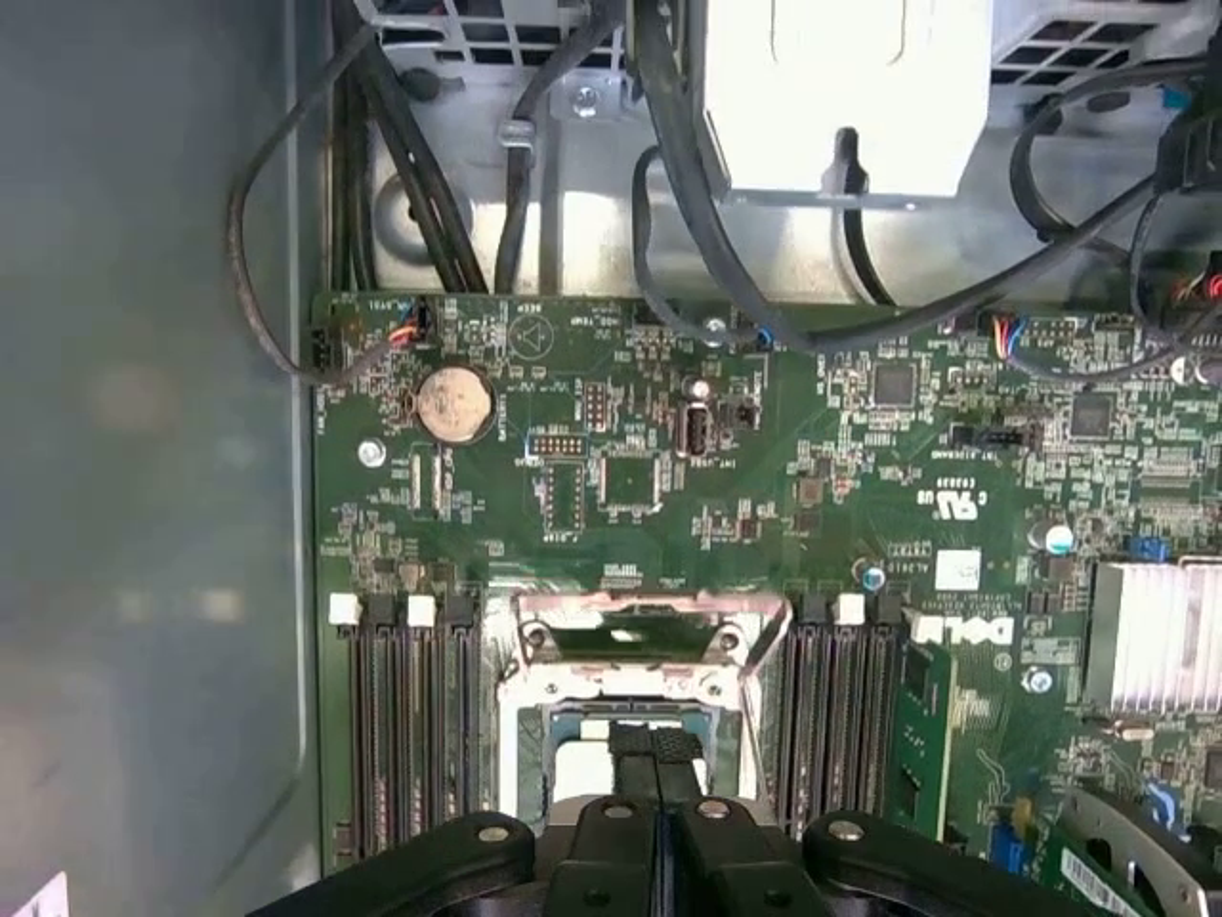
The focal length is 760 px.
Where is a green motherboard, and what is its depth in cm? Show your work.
Position in the image: (566, 447)
Opposite edges: (315, 579), (1092, 585)
Size in pixels = √((1092 − 315)² + (585 − 579)²) = 777 px
Real size ≈ 22.8 cm
Distance = focal length × real size ÷ size in pixels = 760 × 22.8 ÷ 777 = 22.3 cm
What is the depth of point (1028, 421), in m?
0.22
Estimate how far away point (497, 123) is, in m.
0.22
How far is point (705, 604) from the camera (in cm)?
22.0
